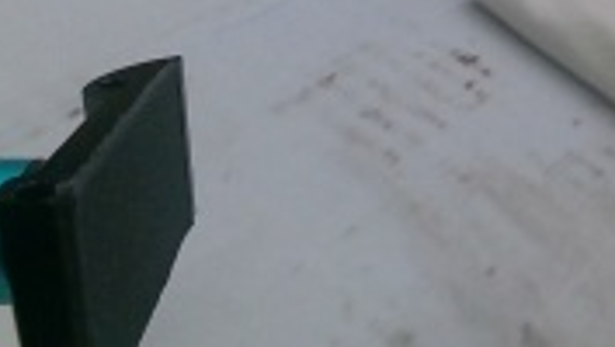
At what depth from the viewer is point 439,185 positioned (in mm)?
212

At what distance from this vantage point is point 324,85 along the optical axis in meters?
0.237

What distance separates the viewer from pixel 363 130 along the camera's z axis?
0.737 feet

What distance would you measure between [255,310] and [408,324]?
0.036m

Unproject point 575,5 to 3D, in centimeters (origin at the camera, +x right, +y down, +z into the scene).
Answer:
(9.5, -6.0, 25.8)

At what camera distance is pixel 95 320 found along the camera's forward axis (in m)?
0.079

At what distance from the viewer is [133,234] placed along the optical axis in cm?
9.0

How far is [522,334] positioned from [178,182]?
10.7cm

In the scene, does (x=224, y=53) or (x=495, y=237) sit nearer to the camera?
(x=495, y=237)

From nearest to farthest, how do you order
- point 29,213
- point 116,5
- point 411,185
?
point 29,213, point 411,185, point 116,5

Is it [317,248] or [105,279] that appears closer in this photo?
[105,279]

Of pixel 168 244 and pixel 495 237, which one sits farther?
pixel 495 237

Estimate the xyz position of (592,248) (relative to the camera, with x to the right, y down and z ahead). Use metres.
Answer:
(0.077, 0.020, 0.201)

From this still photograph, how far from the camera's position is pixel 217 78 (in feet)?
0.772

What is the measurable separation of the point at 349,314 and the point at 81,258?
115 mm

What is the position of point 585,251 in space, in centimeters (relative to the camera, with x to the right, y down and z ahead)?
(7.5, 2.1, 20.0)

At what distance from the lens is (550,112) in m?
0.237

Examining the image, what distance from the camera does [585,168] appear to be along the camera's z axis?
22.1cm

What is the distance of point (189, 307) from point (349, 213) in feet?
0.160

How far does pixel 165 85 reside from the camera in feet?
0.332

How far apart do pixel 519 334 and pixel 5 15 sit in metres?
0.185

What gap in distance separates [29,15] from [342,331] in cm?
14.9

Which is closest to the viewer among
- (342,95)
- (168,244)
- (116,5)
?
(168,244)
